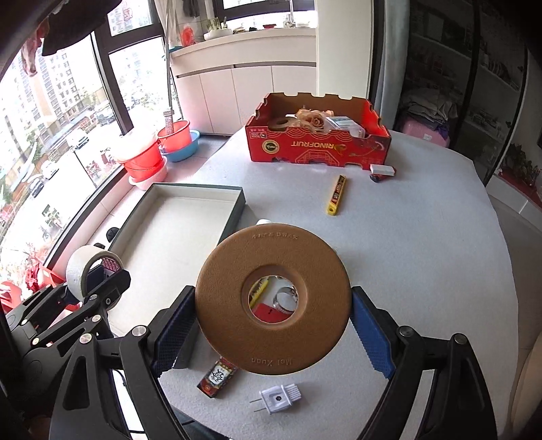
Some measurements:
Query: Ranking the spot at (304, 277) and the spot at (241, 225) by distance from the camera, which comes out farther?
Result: spot at (241, 225)
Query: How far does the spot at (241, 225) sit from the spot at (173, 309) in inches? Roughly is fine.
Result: 10
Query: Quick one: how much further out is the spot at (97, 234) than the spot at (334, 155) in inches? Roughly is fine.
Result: 28
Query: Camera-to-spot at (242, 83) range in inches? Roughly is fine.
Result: 43
